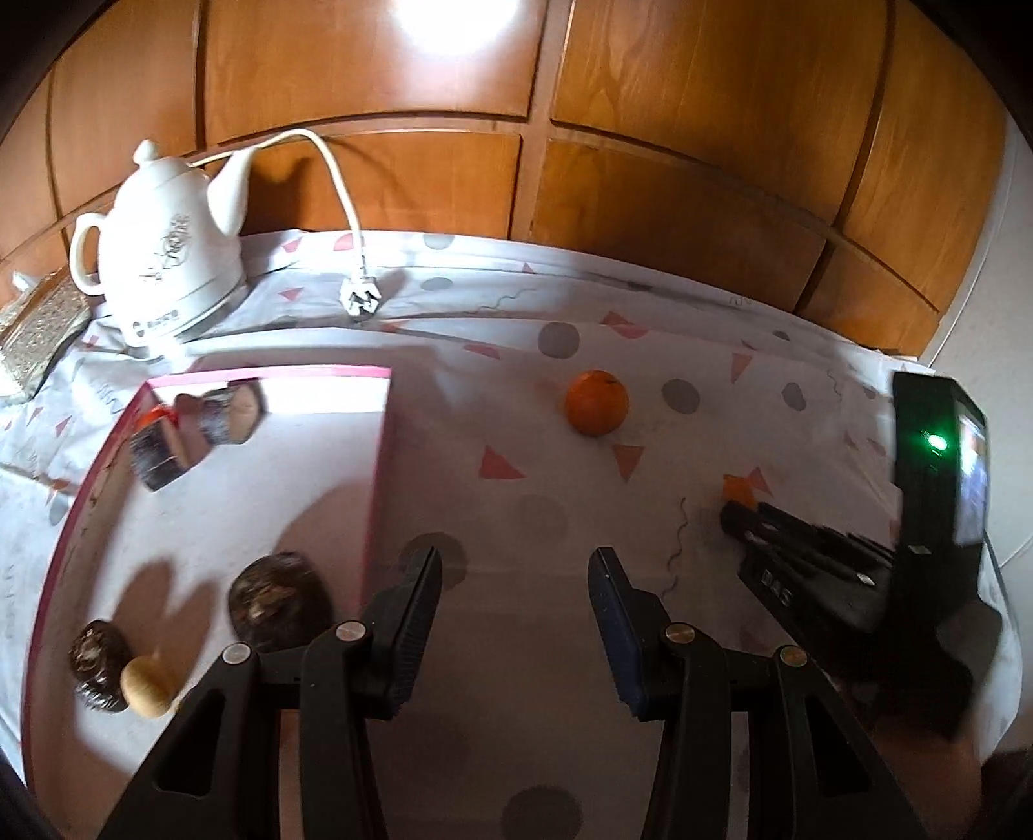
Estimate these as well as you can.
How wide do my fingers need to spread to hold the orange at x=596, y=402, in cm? 3.8 cm, roughly.
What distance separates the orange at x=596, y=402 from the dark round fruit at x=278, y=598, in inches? Just about 7.3 in.
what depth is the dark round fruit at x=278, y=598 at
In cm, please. Looks like 11.5 cm.
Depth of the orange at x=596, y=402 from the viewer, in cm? Around 22.0 cm.
